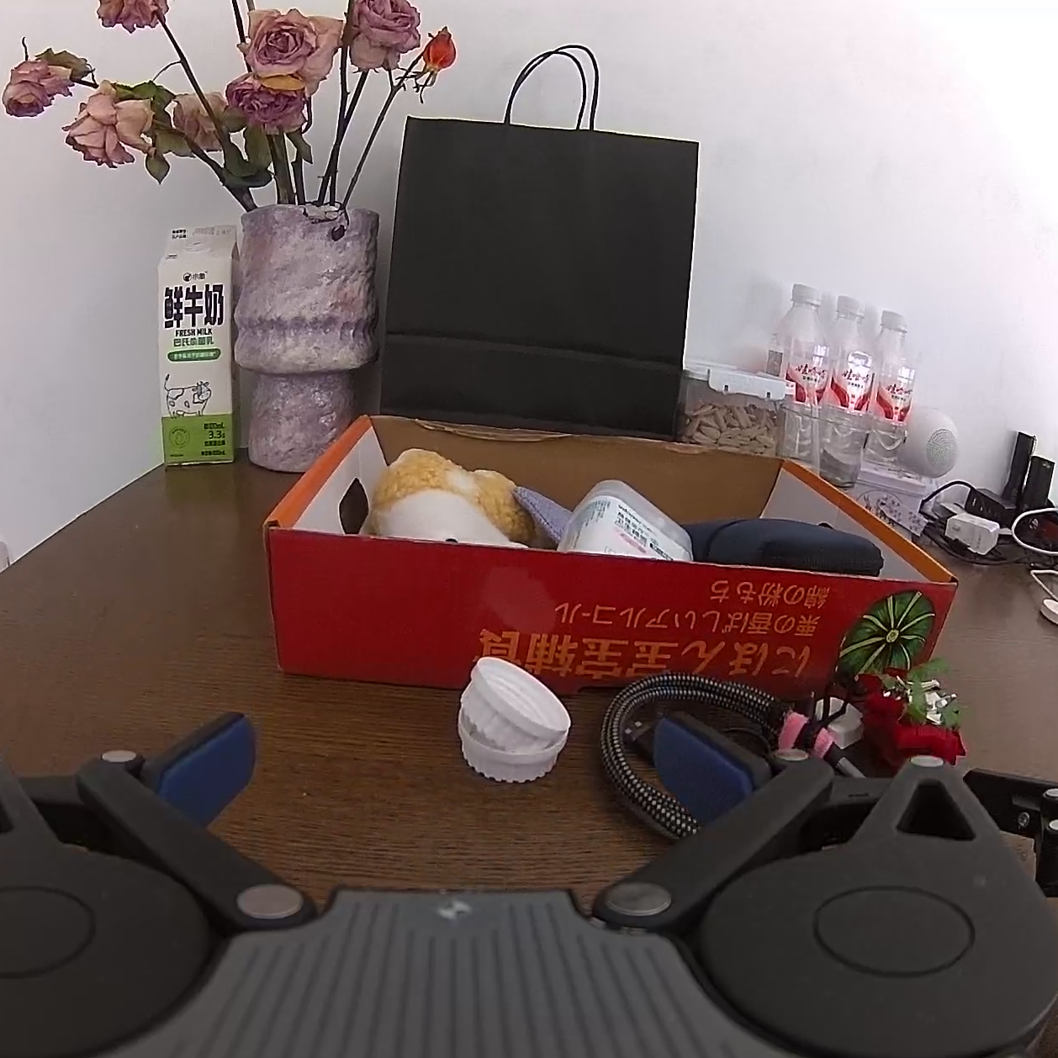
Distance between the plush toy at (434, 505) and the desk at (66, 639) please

Roughly 20.7cm.

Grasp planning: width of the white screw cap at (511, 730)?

Roughly 4.1cm.

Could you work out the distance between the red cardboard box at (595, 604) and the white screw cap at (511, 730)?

Roughly 6.6cm.

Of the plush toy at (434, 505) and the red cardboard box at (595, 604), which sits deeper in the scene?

The plush toy.

